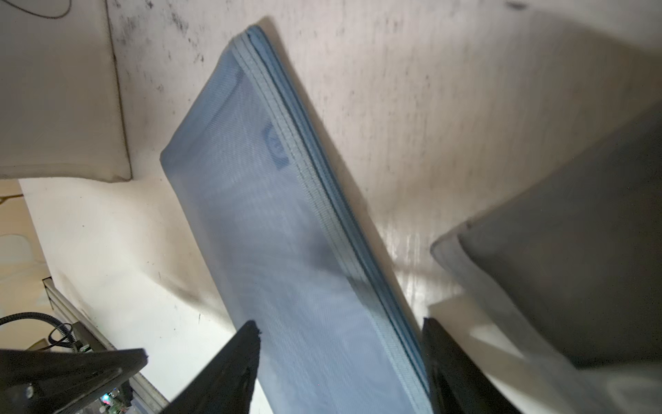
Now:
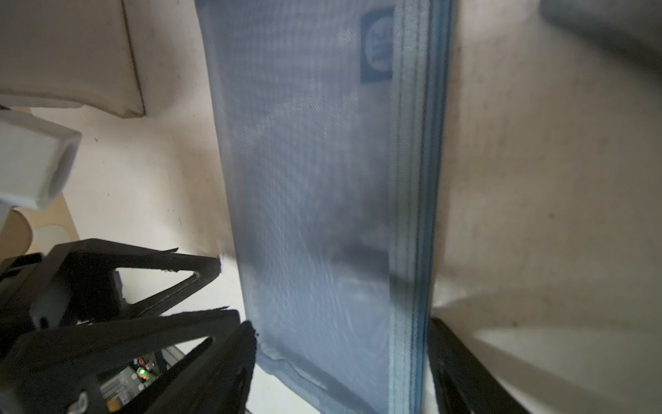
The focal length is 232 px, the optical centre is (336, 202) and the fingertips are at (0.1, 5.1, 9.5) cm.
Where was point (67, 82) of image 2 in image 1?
[58, 158]
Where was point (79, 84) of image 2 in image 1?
[70, 158]
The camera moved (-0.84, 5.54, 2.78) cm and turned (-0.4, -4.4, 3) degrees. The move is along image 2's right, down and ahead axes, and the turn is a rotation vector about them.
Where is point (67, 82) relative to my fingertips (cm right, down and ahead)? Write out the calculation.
Match in image 1: (58, 158)
Lens distortion: small
Corrected for the turn = (58, 158) rotated by (0.4, 4.4, -3) degrees = (96, 173)
Shift in y = 173 − 82 = 91 px
Pixels from centre = 173 − 202 = -29 px
Depth = (focal length × move down − pixels from centre × move ahead) ÷ shift = (232 × 5.54 − (-29) × 2.78) ÷ 91 = (1285.28 − (-80.62)) ÷ 91 = 1365.9 ÷ 91 = 15.0 cm
Right of the camera ≈ -17.5 cm
Down from the camera ≈ -7.3 cm
From the fingertips = (right, down, depth) − fingertips = (-17.5, -7.3, 15.0) − (0.1, 5.1, 9.5) = (-17.6, -12.4, 5.5) cm
Between the fingers? no
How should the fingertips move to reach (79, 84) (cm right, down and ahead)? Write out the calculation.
Match in image 1: (70, 158)
Lens distortion: small
Corrected for the turn = (70, 158) rotated by (0.4, 4.4, -3) degrees = (106, 172)
Shift in y = 172 − 84 = 88 px
Pixels from centre = 172 − 202 = -30 px
Depth = (focal length × move down − pixels from centre × move ahead) ÷ shift = (232 × 5.54 − (-30) × 2.78) ÷ 88 = (1285.28 − (-83.4)) ÷ 88 = 1368.68 ÷ 88 = 15.6 cm
Right of the camera ≈ -17.4 cm
Down from the camera ≈ -7.5 cm
From the fingertips = (right, down, depth) − fingertips = (-17.4, -7.5, 15.6) − (0.1, 5.1, 9.5) = (-17.5, -12.6, 6.1) cm
Between the fingers? no
